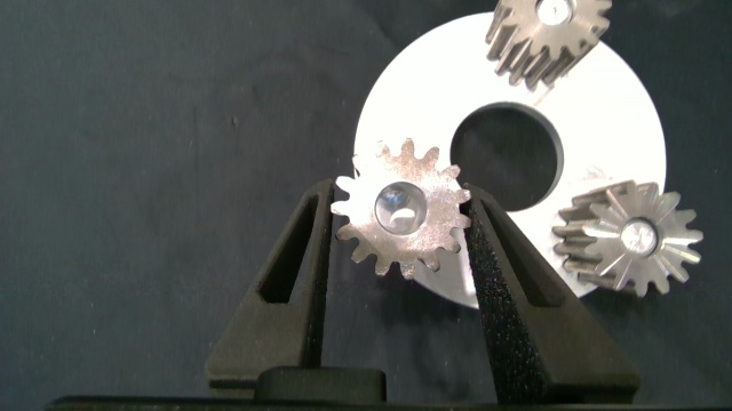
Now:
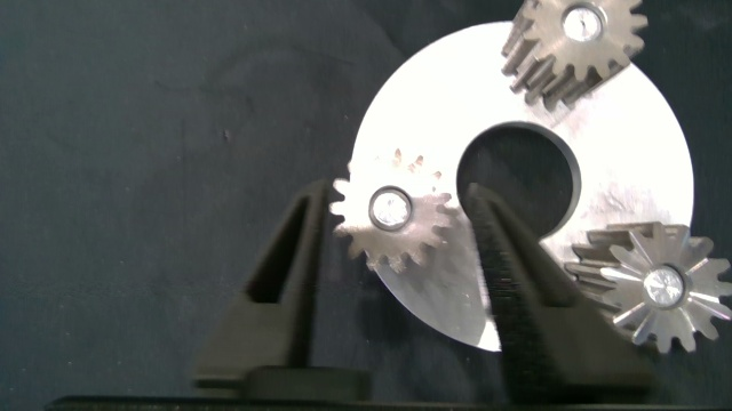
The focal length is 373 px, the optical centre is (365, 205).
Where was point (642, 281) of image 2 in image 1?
[619, 235]
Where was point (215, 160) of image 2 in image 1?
[224, 144]
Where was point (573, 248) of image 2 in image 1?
[559, 213]
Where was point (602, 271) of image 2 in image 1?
[584, 227]
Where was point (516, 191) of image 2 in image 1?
[503, 164]
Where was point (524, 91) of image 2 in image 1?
[507, 74]
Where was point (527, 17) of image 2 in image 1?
[506, 6]
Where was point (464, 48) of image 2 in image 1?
[451, 35]
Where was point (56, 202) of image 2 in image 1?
[76, 187]
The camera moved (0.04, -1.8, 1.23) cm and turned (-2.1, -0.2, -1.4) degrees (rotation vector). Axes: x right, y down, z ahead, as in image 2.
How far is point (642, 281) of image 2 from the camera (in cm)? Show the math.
Same point in image 1: (619, 235)
Lens distortion: small
Corrected for the turn = (619, 235) rotated by (2.1, 0.2, 1.4) degrees = (620, 228)
Parallax in y = 228 − 281 = -53 px
Pixels from centre = 228 − 205 = 23 px
Depth = (focal length × move down − pixels from centre × move ahead) / parallax = (373 × (-1.8) − 23 × 1.23) / (-53) = (-671.4 − 28.29) / (-53) = -699.69 / (-53) = 13.2 cm
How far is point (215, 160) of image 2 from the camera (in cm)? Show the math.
Same point in image 1: (224, 144)
Lens distortion: small
Corrected for the turn = (224, 144) rotated by (2.1, 0.2, 1.4) degrees = (226, 127)
Parallax in y = 127 − 160 = -33 px
Pixels from centre = 127 − 205 = -78 px
Depth = (focal length × move down − pixels from centre × move ahead) / parallax = (373 × (-1.8) − (-78) × 1.23) / (-33) = (-671.4 − (-95.94)) / (-33) = -575.46 / (-33) = 17.4 cm
